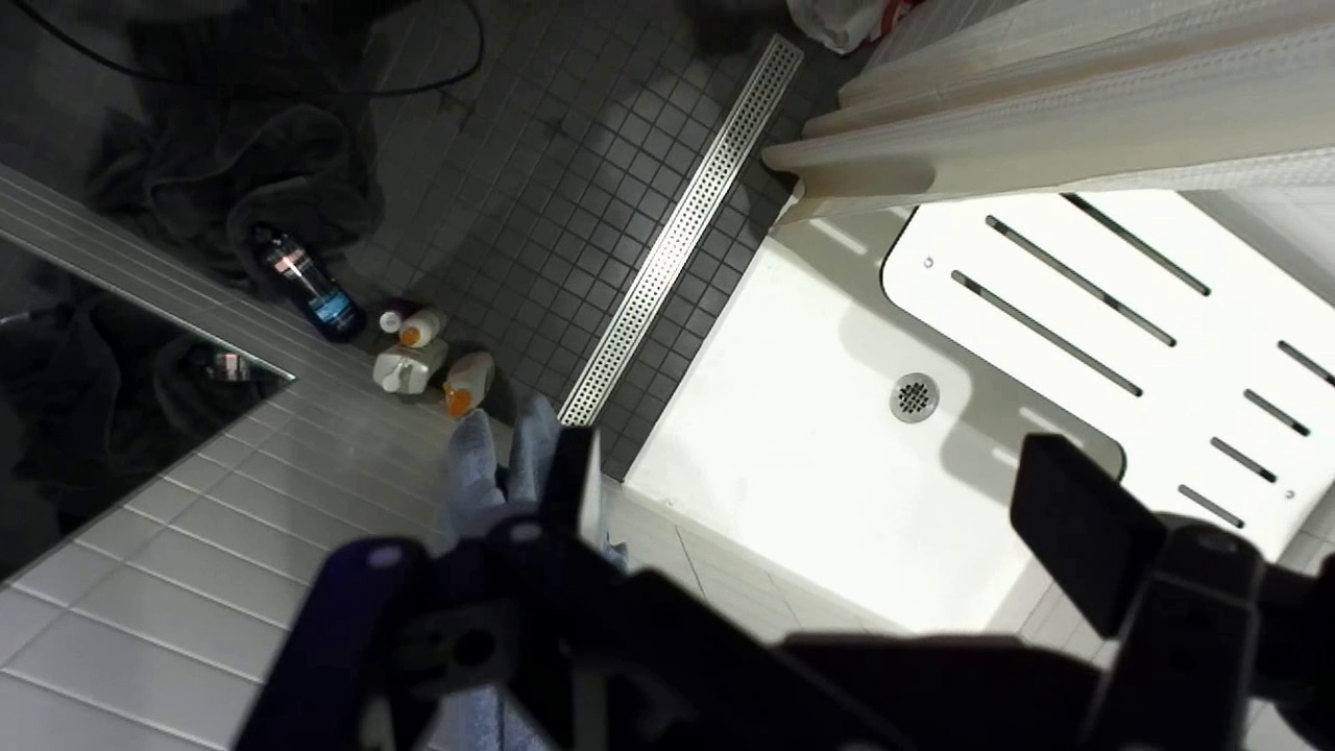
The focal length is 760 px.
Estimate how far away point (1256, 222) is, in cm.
114.4
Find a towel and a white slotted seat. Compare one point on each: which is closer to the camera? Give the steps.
Towel: at (475, 459), depth ≈ 85.2 cm
White slotted seat: at (1095, 312), depth ≈ 114.3 cm
Compare the depths: 85.2 < 114.3
Closer to the camera: towel
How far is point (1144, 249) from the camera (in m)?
1.14
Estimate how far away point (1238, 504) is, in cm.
126.5
